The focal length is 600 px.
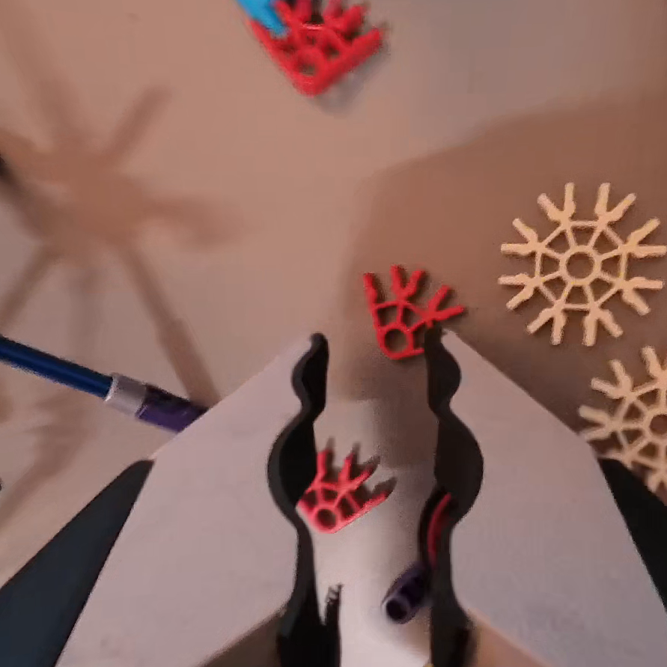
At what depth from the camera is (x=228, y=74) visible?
17.5 centimetres

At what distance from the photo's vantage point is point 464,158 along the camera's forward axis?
0.16 meters

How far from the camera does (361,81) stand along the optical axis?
0.16 meters

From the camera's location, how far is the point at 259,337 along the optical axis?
17.7 cm

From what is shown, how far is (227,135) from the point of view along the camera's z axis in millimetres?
176

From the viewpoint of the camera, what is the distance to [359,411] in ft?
0.55

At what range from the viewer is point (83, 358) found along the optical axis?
0.20 metres

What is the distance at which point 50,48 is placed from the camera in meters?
0.19

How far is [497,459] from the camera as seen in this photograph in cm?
9.0
